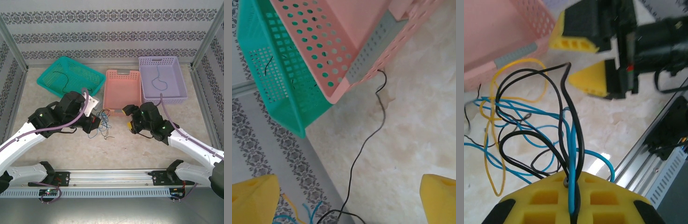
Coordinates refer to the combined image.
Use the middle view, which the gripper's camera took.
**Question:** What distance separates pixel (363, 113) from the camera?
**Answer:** 13.2 inches

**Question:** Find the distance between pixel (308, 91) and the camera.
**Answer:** 13.1 inches

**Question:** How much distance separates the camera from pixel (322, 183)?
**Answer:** 29.3 inches

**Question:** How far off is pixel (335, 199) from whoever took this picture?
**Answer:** 28.7 inches

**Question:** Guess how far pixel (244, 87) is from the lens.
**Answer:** 31.6 inches

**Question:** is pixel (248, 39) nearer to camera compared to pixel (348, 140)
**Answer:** no

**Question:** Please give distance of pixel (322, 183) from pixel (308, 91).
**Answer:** 20.7 inches

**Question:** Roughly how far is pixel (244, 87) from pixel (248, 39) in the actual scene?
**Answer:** 13.0 inches

